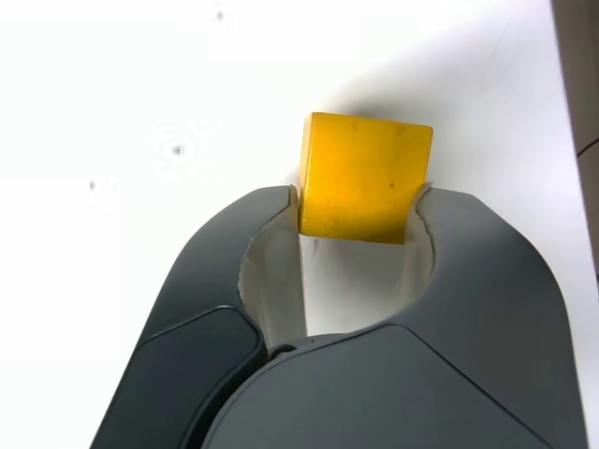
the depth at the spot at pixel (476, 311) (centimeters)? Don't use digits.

seven centimetres

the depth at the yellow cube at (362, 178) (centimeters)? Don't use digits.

twelve centimetres

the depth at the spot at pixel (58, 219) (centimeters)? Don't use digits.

twenty-two centimetres

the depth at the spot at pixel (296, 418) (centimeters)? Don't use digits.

five centimetres

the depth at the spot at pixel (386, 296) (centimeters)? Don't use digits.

twenty-four centimetres

